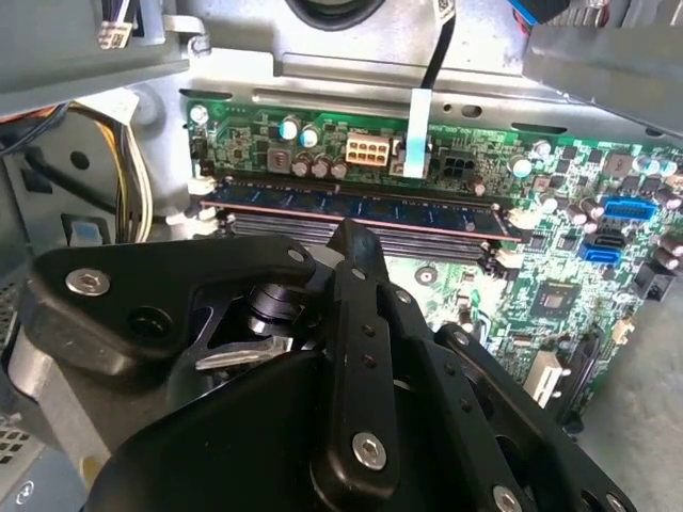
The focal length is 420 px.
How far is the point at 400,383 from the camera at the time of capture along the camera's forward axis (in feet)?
0.302

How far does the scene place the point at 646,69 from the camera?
0.333 feet

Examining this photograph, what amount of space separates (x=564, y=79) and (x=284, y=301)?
0.123 meters

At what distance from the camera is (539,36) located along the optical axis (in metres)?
0.167

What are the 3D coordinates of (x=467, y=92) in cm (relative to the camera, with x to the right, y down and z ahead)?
(5.9, -7.5, 19.3)

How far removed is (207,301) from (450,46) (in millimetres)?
161

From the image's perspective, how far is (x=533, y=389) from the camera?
0.247 meters

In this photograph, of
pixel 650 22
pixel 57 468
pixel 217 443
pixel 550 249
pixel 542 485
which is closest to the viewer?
pixel 217 443

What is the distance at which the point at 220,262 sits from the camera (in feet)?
0.303

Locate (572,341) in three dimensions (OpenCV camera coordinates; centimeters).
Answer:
(13.4, 5.0, 24.3)

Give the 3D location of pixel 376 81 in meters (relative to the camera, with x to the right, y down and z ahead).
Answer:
(0.016, -0.080, 0.194)

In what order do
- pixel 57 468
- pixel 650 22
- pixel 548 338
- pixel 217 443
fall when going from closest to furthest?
1. pixel 217 443
2. pixel 650 22
3. pixel 57 468
4. pixel 548 338

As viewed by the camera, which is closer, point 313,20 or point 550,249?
point 313,20

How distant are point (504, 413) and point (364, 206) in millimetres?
109

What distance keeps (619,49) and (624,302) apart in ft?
0.526

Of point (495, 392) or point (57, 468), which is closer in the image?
point (495, 392)

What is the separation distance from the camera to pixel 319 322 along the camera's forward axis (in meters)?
0.109

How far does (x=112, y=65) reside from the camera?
0.134m

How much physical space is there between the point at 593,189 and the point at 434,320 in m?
0.105

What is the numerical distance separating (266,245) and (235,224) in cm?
11.2

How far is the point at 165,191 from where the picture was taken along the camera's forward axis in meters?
0.225

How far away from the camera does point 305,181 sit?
0.197 metres

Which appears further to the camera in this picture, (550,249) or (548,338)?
(548,338)
